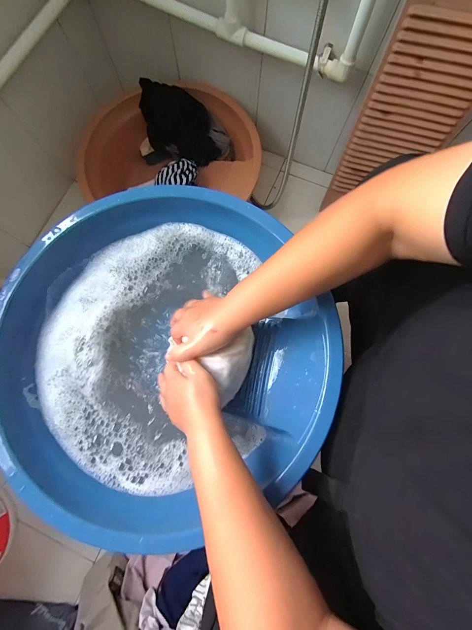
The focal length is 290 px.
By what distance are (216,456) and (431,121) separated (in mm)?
746

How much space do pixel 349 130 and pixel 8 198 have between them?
97.2cm

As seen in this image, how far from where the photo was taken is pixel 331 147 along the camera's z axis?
0.883 m

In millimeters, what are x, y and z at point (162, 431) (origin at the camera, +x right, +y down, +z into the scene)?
(-112, 177, 437)

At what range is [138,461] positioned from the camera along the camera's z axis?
0.419 m

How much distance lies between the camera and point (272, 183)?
37.00 inches

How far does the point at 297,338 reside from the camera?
41.2cm

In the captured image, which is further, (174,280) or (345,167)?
(345,167)

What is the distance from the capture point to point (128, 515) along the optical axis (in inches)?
14.67

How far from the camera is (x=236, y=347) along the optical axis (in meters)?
0.389

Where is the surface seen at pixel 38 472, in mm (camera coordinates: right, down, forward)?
(-259, 205, 375)

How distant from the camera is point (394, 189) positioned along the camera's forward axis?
255 mm

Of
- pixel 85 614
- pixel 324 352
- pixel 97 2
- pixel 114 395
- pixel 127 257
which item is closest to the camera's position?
pixel 324 352

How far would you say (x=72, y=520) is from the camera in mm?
351

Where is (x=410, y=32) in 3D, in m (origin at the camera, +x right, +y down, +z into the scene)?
(0.293, -0.473, 0.480)

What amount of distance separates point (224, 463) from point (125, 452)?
0.202 m

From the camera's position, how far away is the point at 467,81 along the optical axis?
51.3cm

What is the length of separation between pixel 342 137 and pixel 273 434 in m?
0.859

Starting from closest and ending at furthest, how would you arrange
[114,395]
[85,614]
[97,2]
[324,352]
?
1. [324,352]
2. [114,395]
3. [85,614]
4. [97,2]

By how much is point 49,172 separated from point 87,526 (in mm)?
891

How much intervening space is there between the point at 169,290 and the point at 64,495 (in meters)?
0.319

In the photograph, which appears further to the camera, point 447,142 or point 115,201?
point 447,142

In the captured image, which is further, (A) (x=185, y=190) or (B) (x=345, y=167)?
(B) (x=345, y=167)
